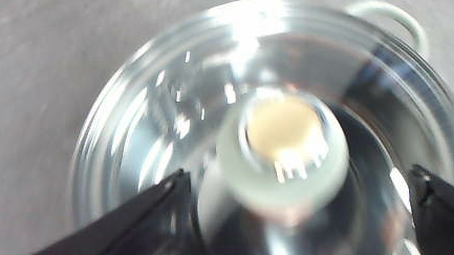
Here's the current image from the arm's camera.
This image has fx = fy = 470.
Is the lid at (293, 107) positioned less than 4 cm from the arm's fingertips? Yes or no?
no
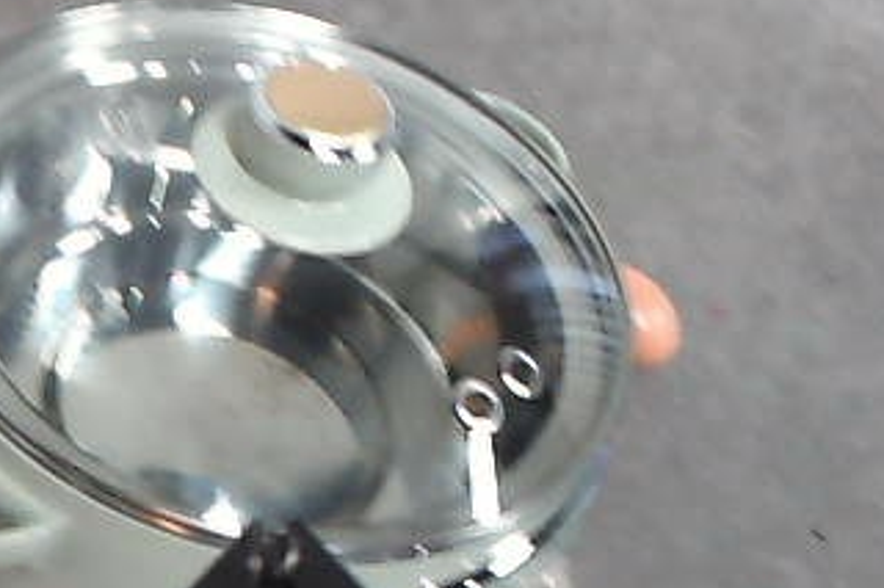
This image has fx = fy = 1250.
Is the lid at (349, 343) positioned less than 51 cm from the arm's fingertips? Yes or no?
yes
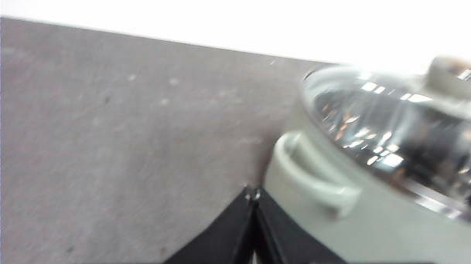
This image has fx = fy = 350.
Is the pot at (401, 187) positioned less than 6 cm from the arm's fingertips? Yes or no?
no
